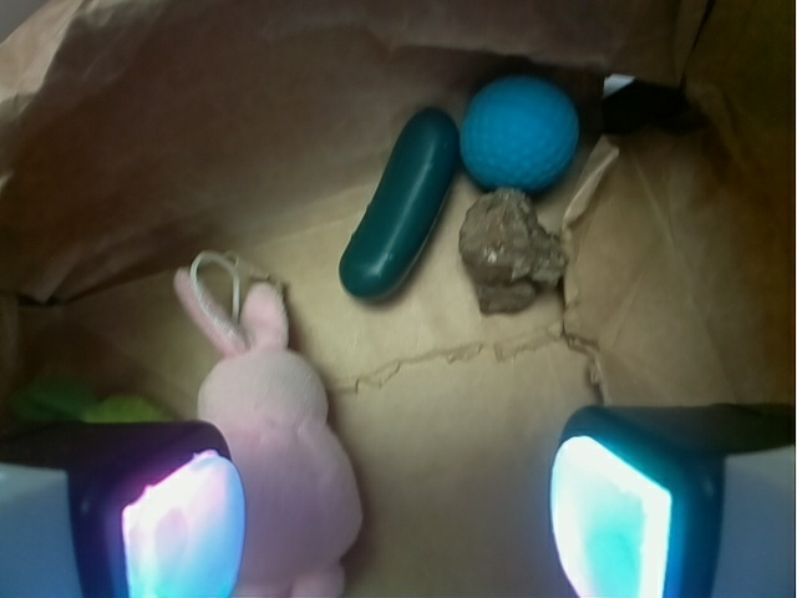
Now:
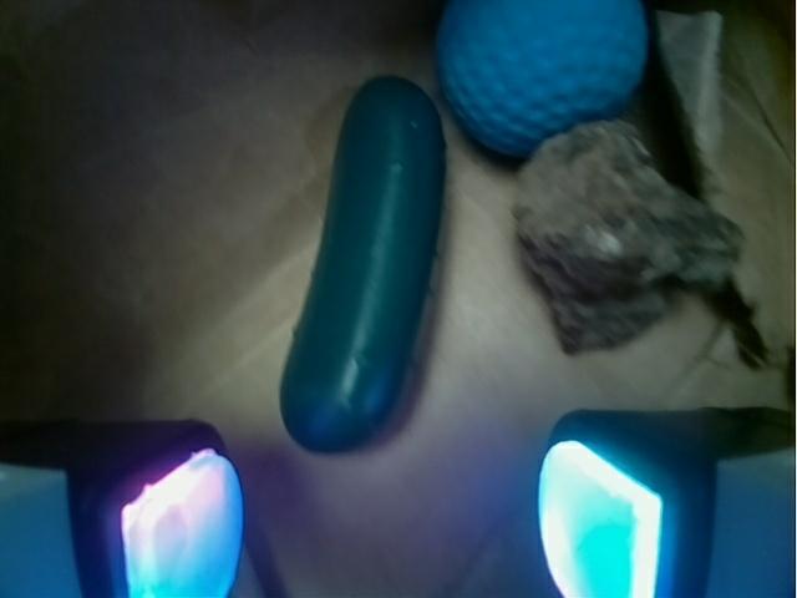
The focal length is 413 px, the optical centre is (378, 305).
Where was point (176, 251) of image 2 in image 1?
[299, 158]
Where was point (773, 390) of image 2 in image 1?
[575, 364]
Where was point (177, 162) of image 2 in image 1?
[320, 114]
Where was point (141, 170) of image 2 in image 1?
[301, 111]
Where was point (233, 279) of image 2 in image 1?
[322, 185]
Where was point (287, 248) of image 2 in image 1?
[356, 181]
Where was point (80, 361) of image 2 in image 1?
[227, 194]
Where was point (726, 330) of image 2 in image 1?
[563, 321]
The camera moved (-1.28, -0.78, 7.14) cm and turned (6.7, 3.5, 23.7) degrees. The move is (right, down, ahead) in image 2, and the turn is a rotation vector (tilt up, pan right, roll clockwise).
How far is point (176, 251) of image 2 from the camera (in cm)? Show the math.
Match in image 1: (299, 158)
Lens distortion: small
Corrected for the turn = (299, 158) rotated by (-6.7, -3.5, -23.7) degrees = (233, 255)
Shift in x = 233 - 176 = 57 px
Pixels from centre = 233 - 378 = -145 px
Depth = (focal length * move right - pixels from centre * move ahead) / shift = (413 * (-1.28) - (-145) * 7.14) / 57 = (-528.64 - (-1035.3)) / 57 = 506.66 / 57 = 8.9 cm
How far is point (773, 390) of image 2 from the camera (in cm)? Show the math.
Match in image 1: (575, 364)
Lens distortion: too large to triangulate
Depth by eye ≈ 7.5 cm
